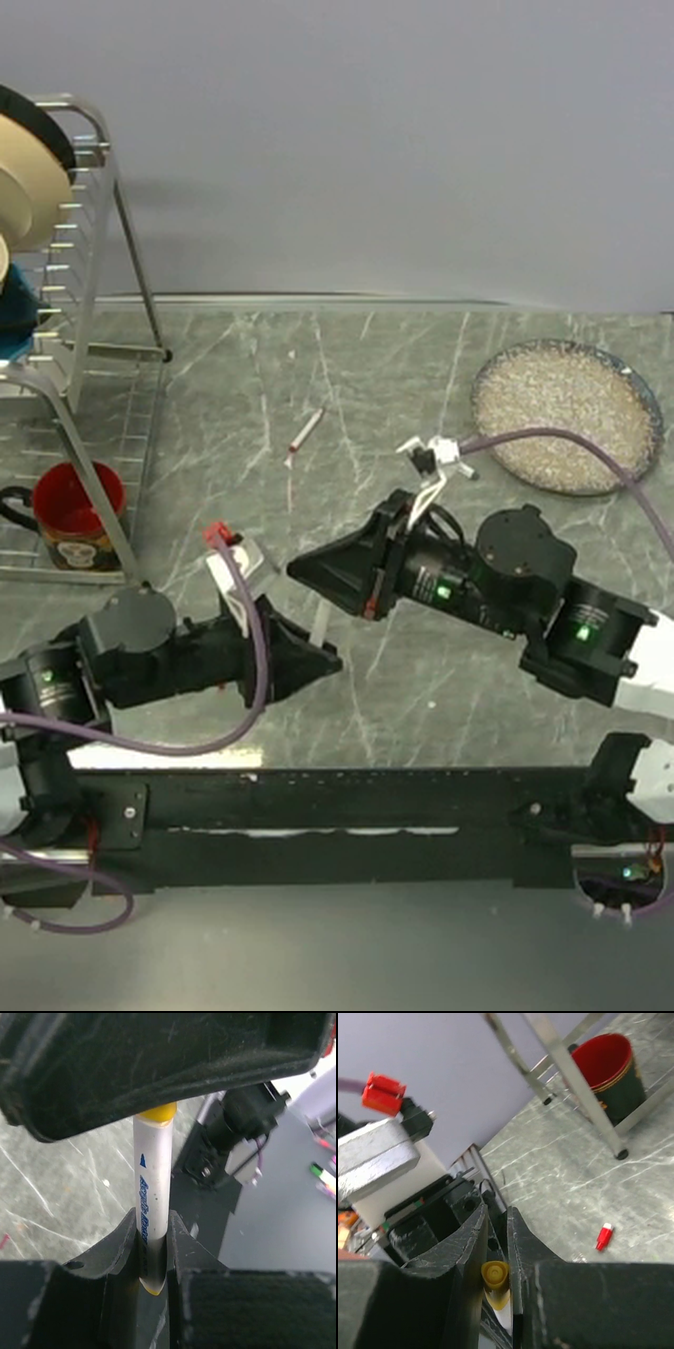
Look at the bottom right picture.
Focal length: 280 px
How far are the yellow cap at pixel column 494, row 1275 and the surface at column 374, row 1082 from each other? (in mm) 110mm
What's the camera depth reading for the surface at column 562, row 1147? (in mm) 547mm
I need the actual distance from the surface at column 425, row 1040 to the surface at column 352, row 1102, not the on-screen one. (in mm) 207mm
